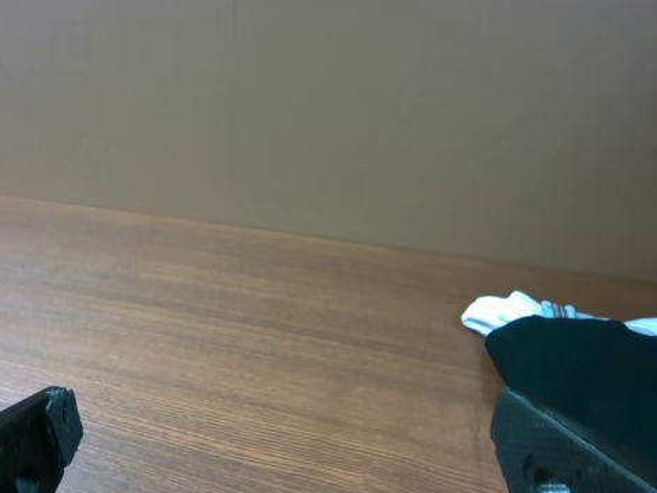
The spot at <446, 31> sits 50.8 cm from the camera.
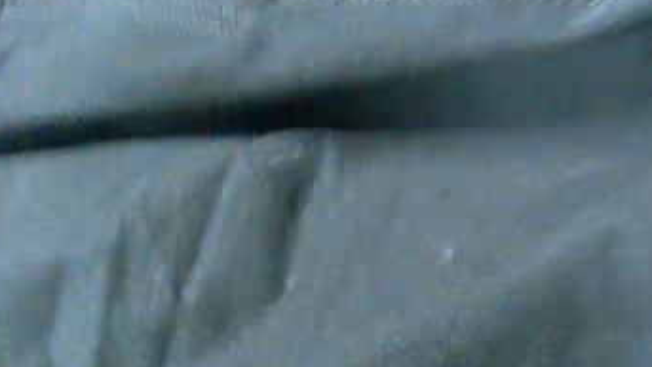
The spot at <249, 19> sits 23.2 cm from the camera.
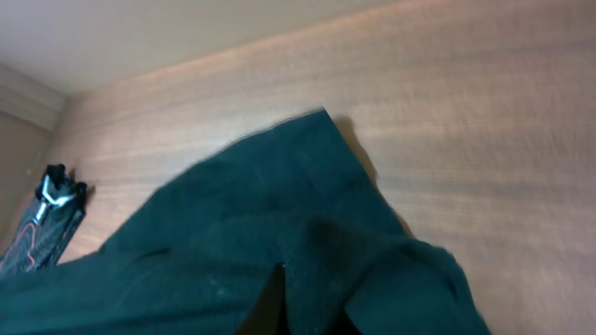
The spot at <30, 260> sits 55.5 cm from the camera.
